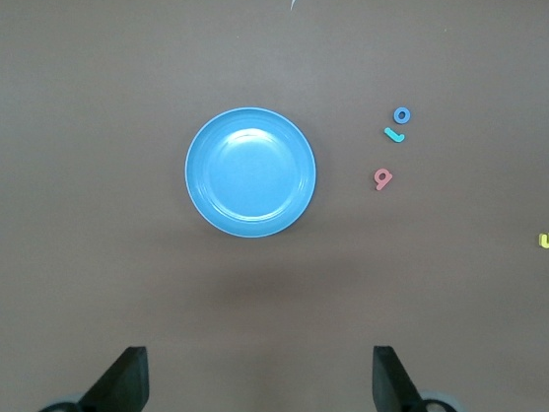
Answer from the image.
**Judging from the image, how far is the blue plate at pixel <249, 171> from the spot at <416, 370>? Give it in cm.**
about 45.3 centimeters

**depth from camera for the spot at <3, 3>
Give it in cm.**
about 56.5 centimeters

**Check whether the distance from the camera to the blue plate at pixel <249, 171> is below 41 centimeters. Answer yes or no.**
no

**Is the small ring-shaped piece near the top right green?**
No, the small ring-shaped piece is blue.

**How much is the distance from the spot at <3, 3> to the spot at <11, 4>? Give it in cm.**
about 1.1 centimeters

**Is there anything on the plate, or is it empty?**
The plate is empty.

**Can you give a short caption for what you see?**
A round dish and a few small colourful letter- or number-shaped pieces on a plain grey-brown surface.

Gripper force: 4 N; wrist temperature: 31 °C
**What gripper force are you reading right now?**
My gripper force reading is 4 N.

